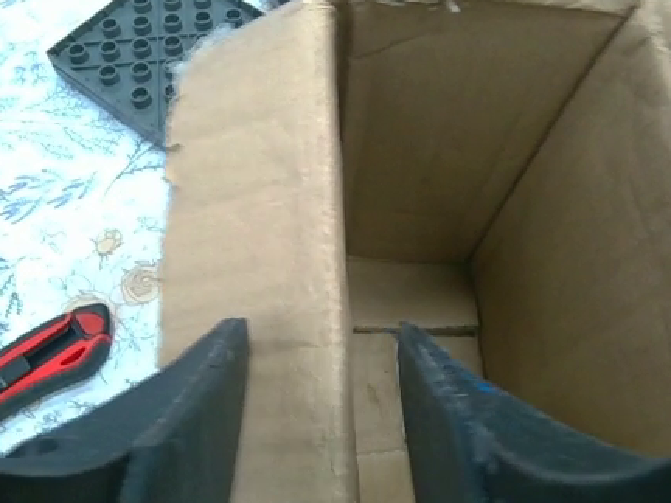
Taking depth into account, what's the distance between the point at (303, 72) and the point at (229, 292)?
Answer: The point at (229, 292) lies at a distance from the point at (303, 72) of about 7.0 cm.
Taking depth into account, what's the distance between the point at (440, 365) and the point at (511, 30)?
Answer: The point at (511, 30) lies at a distance from the point at (440, 365) of about 13.8 cm.
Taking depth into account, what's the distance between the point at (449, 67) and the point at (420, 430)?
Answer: The point at (420, 430) lies at a distance from the point at (449, 67) of about 14.5 cm.
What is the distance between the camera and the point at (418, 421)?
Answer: The distance from the camera to the point at (418, 421) is 11.8 cm.
